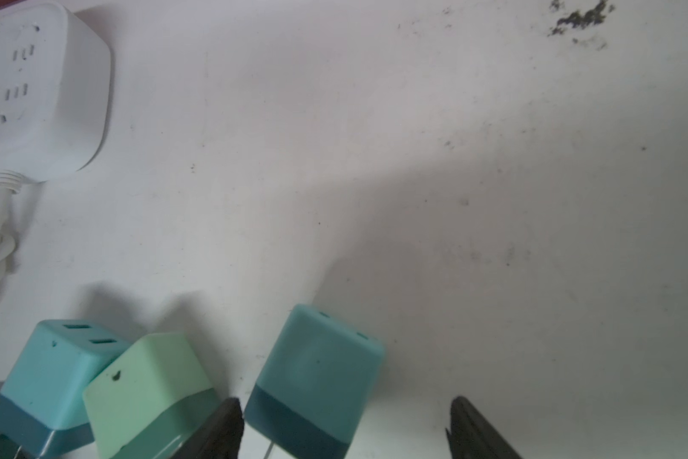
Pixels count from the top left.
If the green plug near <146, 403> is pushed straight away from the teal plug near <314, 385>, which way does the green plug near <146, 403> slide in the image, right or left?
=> Left
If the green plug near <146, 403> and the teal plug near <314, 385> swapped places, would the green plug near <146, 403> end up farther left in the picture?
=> No
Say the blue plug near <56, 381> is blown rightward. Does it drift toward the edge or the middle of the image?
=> The middle
